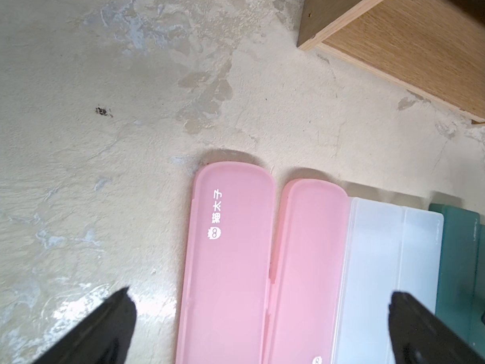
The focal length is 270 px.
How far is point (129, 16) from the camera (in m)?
0.22
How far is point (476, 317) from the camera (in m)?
0.35
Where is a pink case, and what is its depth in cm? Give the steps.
Pixel: (221, 328)
Edges: (184, 278), (268, 287)
Size in pixels = sqrt((268 - 184)^2 + (287 - 278)^2) = 84 px
Physical size ≈ 7.6 cm
Distance = focal length * physical size / size in pixels = 270 * 7.6 / 84 = 24.4 cm
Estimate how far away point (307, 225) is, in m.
0.26
